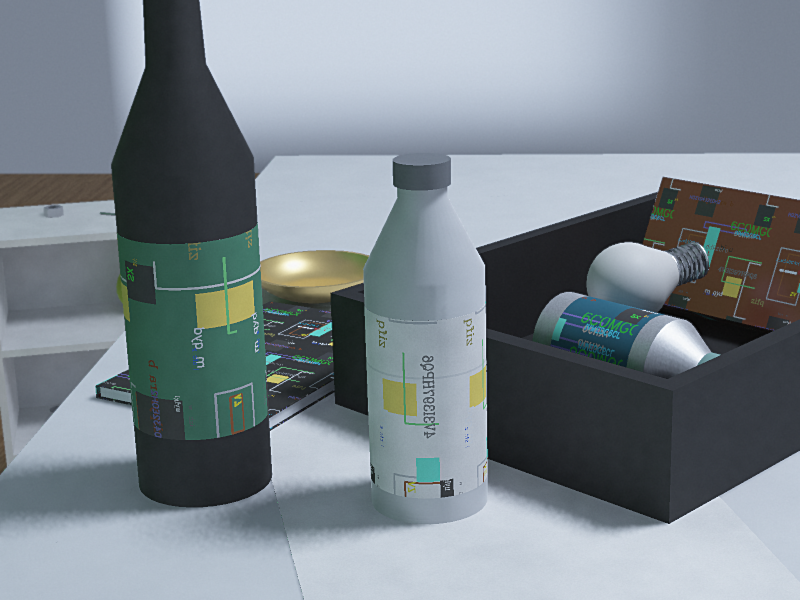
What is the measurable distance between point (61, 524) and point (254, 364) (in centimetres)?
13.5

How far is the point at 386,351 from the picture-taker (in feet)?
2.55

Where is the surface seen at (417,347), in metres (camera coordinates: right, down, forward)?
(0.009, 0.024, 0.768)

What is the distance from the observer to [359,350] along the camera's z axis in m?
0.94

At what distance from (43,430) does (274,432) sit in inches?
5.77

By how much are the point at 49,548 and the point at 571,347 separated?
0.34m

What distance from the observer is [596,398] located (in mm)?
806

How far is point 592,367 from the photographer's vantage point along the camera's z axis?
803 millimetres

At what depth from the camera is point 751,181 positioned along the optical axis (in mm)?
1522

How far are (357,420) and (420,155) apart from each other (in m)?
0.22

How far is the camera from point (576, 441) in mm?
823

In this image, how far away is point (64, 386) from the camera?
8.035 feet

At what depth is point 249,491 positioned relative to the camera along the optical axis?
0.83 m

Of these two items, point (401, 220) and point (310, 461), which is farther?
point (310, 461)

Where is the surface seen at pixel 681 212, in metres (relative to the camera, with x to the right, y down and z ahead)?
(0.205, -0.064, 1.092)

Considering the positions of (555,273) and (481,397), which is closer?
(481,397)

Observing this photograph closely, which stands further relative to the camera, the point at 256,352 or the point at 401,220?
the point at 256,352
